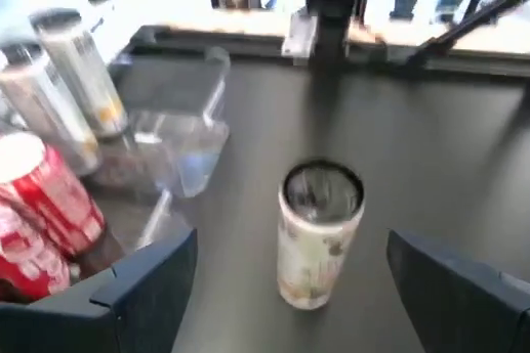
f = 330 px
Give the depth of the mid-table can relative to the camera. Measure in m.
About 0.211m.
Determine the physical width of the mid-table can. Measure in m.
About 0.054m, judging by the image.
